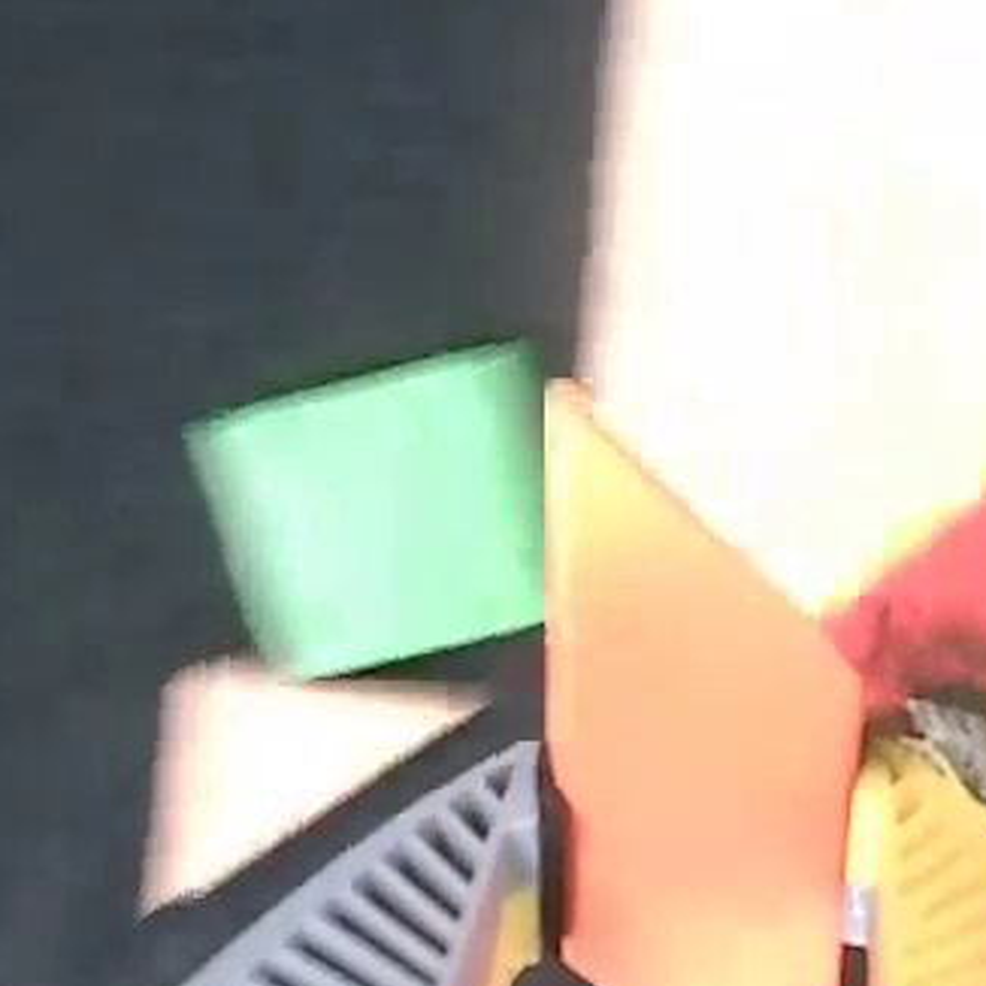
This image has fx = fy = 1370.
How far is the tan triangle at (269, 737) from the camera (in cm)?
18.2
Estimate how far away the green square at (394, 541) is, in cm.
17.1
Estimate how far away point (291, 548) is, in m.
0.170
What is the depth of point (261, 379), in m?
0.171
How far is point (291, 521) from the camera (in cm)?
16.9
